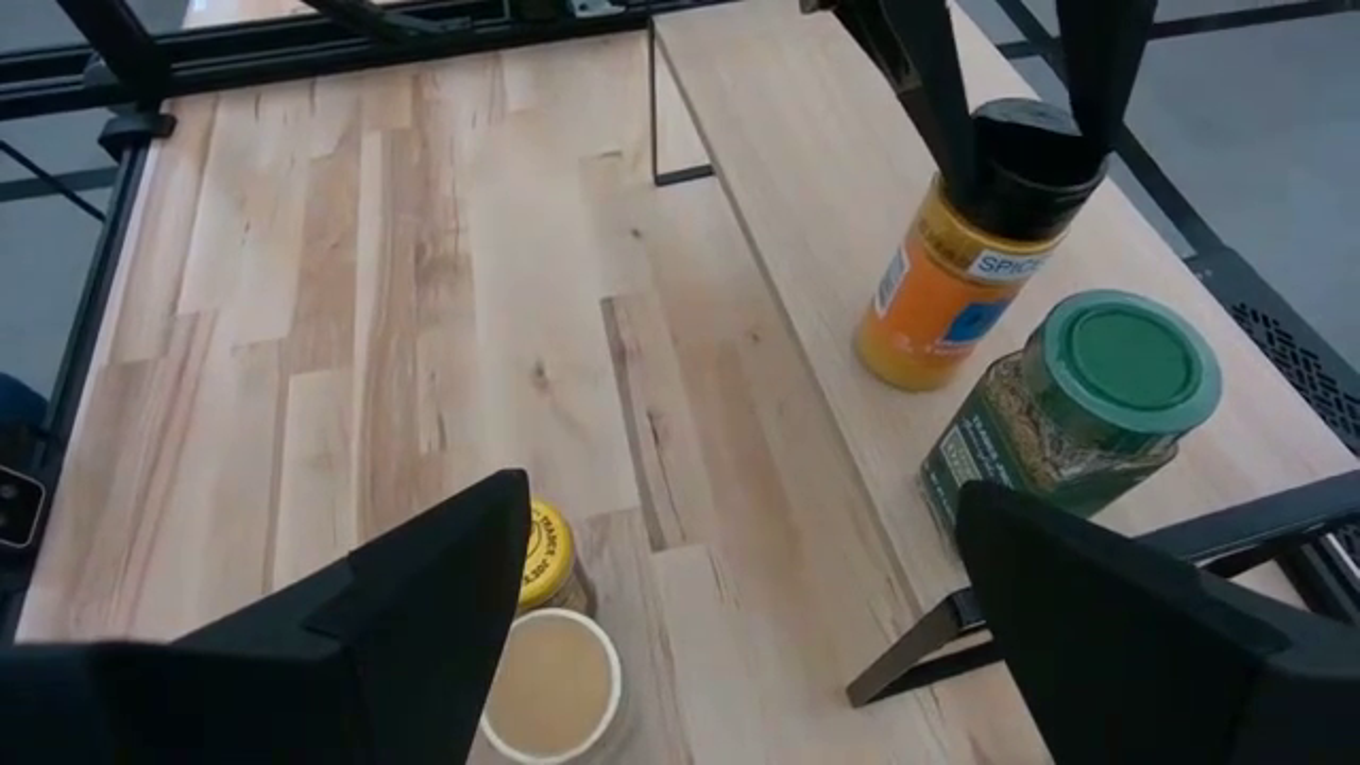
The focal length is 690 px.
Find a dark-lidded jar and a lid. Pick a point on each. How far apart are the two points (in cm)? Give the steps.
Dark-lidded jar: pixel (1074, 417), depth: about 17.9 cm
Lid: pixel (1120, 364), depth: about 17.7 cm
Difference in the image plane: about 1.8 cm
Depth difference = 17.9 - 17.7 = 0.2 cm
Total distance = sqrt(difference in the image plane^2 + depth difference^2) = sqrt(1.8^2 + 0.2^2) = 1.8 cm
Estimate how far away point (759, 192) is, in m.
0.36
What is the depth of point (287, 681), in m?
0.05
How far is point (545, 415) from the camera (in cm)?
46.0
